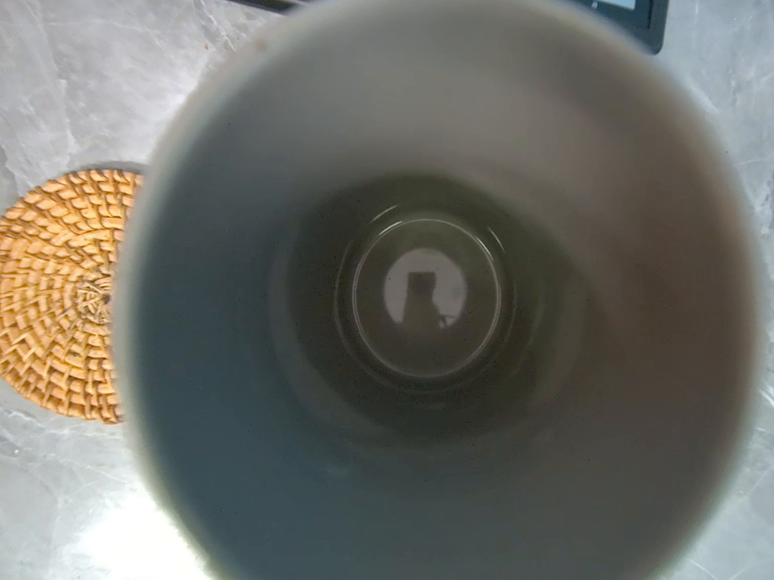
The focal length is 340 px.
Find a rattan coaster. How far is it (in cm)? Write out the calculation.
Pixel: (43, 293)
Edges: (42, 407), (62, 176)
Size in pixels = sqrt((62 - 42)^2 + (407 - 176)^2) = 232 px
Physical size ≈ 9.8 cm
Distance = focal length * physical size / size in pixels = 340 * 9.8 / 232 = 14.4 cm
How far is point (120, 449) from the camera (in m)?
0.161
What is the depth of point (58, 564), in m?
0.157
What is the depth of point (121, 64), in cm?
16.3
